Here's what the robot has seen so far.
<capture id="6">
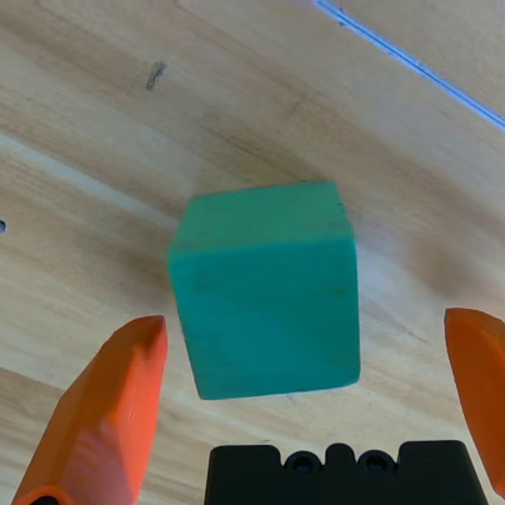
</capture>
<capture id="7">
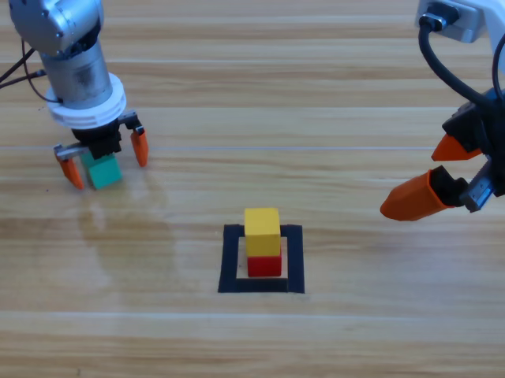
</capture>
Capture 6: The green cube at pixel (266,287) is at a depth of 4.2 inches.
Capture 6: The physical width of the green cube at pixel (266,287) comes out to 1.6 inches.
